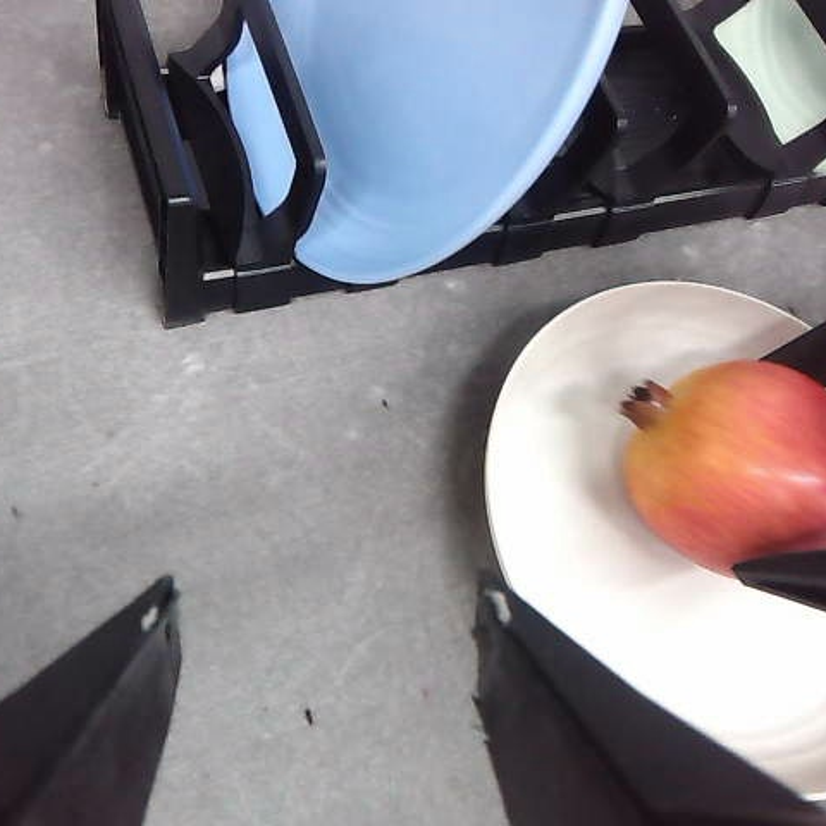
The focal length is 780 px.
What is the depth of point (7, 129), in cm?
34.1
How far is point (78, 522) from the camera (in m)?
0.283
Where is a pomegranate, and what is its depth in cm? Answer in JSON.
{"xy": [740, 460], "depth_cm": 25.8}
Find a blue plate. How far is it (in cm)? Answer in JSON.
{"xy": [446, 102], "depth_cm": 27.5}
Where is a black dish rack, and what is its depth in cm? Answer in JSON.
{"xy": [671, 147], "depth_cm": 36.1}
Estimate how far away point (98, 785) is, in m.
0.088
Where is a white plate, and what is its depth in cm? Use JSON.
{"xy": [751, 666], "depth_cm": 30.4}
